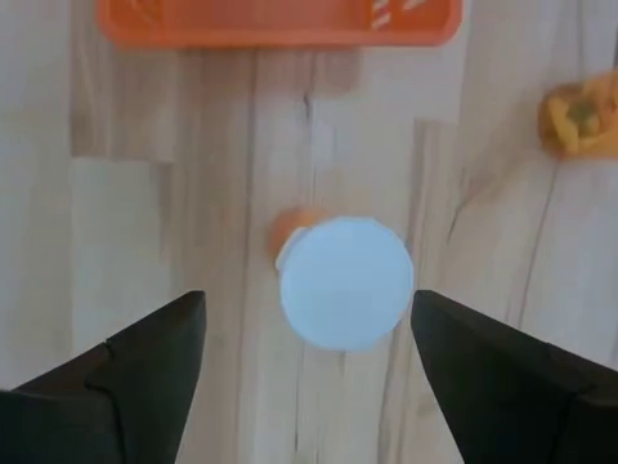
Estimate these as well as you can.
From this vantage point, how far off is the upright bottle at (344, 280)? Round it. Reply in plain English. -> I'd say 13 cm.
How far off is the point at (495, 356) from whoever took this picture? Round it. Reply in plain English. -> The depth is 8 cm.
If I drew a straight line from the upright bottle at (344, 280) to the point at (130, 312), how long would it be? Round it. Reply in plain English. -> It's about 11 cm.
Looking at this photo, what's the depth of the point at (16, 371)? Round it. Reply in plain English. -> Maybe 18 cm.
From this vantage point, how far off is the point at (585, 142)? Round it. Reply in plain English. -> The depth is 20 cm.
